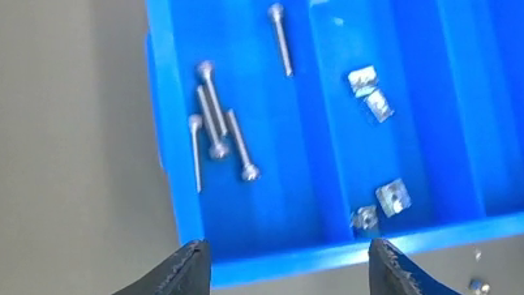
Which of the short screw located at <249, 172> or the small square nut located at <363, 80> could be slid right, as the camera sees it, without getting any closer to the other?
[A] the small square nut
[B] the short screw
[A]
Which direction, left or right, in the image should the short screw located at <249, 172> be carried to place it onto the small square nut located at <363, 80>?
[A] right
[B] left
[A]
